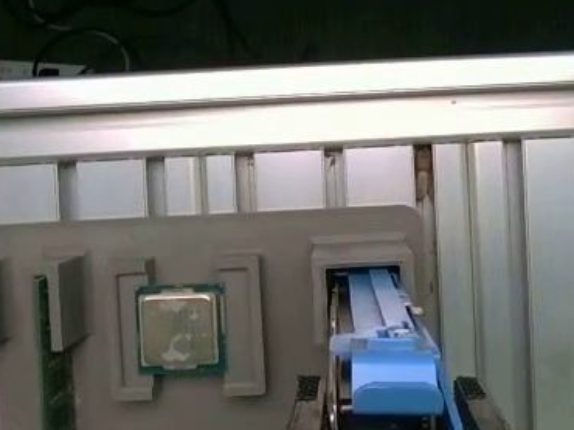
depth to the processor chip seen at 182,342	25 centimeters
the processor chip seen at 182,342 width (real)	3 centimeters
